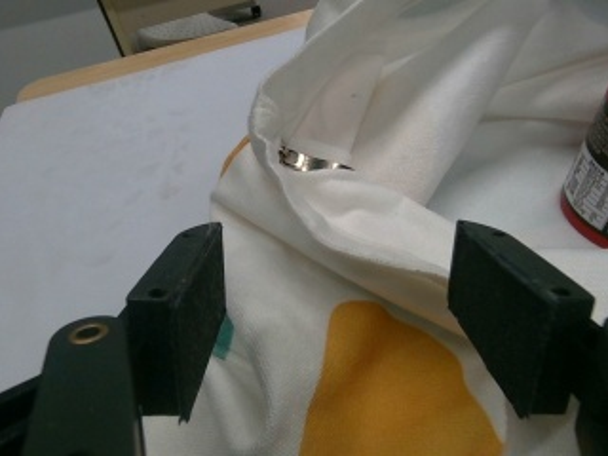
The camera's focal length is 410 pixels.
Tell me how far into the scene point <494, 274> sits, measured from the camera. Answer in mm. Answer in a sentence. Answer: From the lens, point <494, 274> is about 87 millimetres away.
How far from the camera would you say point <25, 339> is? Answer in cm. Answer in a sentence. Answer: The distance from the camera to point <25, 339> is 31.0 centimetres.
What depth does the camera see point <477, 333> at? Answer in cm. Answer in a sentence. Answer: Looking through the camera, point <477, 333> is about 9.4 centimetres away.
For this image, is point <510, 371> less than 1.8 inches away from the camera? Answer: no
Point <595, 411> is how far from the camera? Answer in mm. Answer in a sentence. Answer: Point <595, 411> appears at a camera distance of 67 millimetres.
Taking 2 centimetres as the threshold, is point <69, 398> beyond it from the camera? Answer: yes
